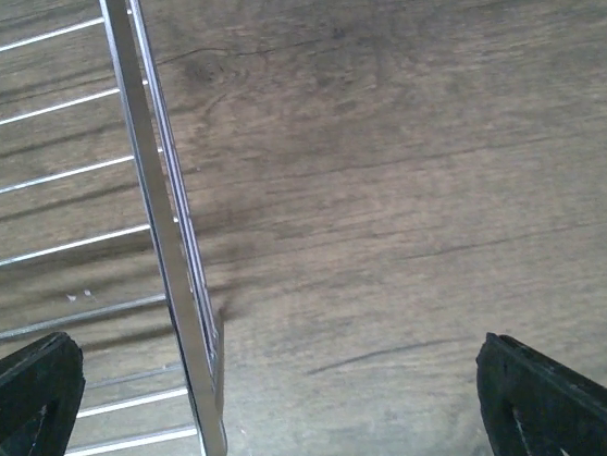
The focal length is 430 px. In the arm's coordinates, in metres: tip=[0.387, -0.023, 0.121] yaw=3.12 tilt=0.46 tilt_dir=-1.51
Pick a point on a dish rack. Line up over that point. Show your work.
Dish rack: at (152, 171)
Spot straight below the gripper: (288, 284)
Offset right in the picture ≈ -0.026 m
Offset up in the picture ≈ 0.041 m
Picture right, in the arm's axes = (cos(yaw), sin(yaw)) = (cos(3.12), sin(3.12)) = (-1.000, 0.022)
Picture up, in the arm's axes = (-sin(yaw), cos(yaw)) = (-0.022, -1.000)
Move = offset right · picture right + offset up · picture up = -0.026 · (-1.000, 0.022) + 0.041 · (-0.022, -1.000) = (0.025, -0.042) m
Target = tip + move = (0.387, -0.023) + (0.025, -0.042) = (0.412, -0.065) m
Length of the move = √(0.025² + (-0.042)²) = 0.049 m
Lined up to begin with (within 0.02 m)? 0.049 ≥ 0.02, so no
